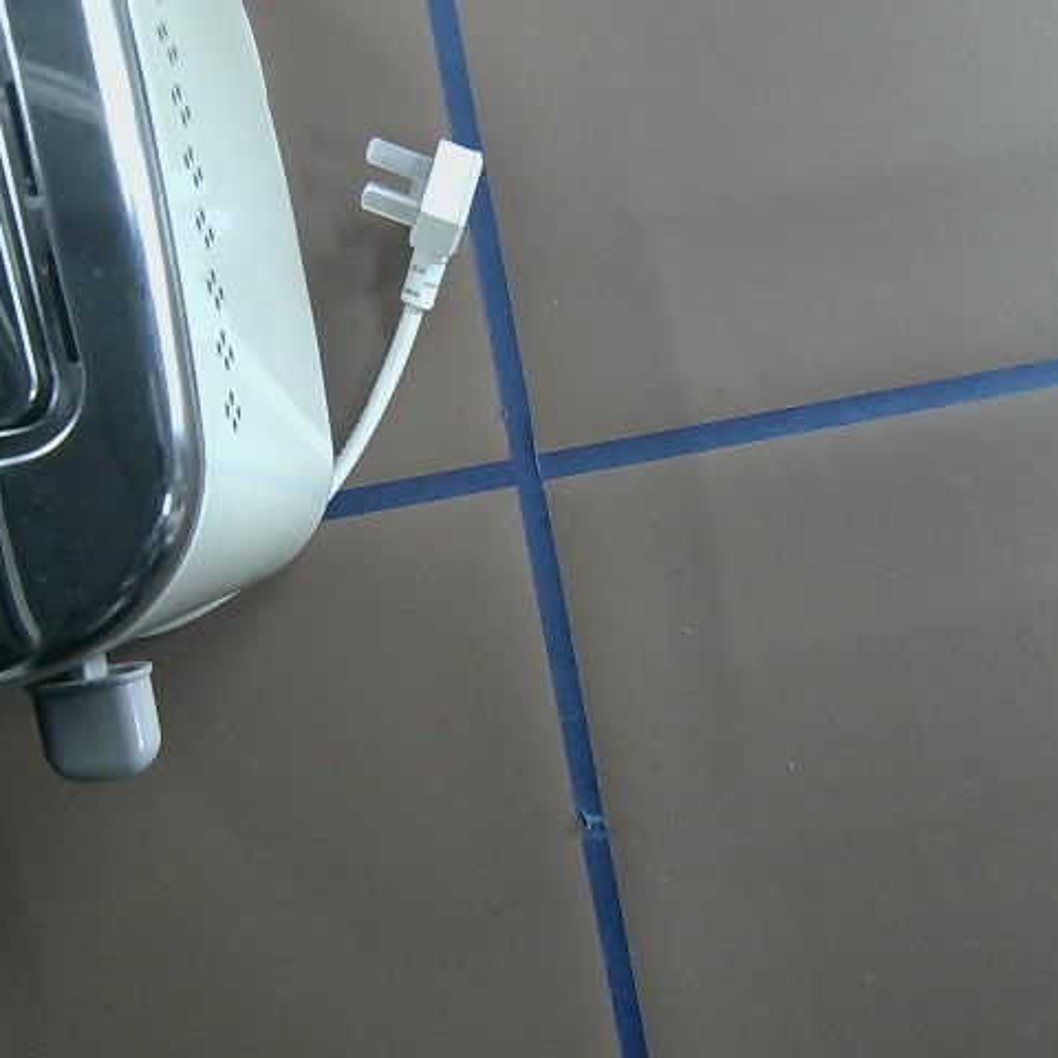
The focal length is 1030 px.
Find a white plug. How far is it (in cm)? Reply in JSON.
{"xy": [437, 203], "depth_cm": 33.3}
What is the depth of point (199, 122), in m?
0.235
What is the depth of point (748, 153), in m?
0.365
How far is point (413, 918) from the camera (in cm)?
38.0
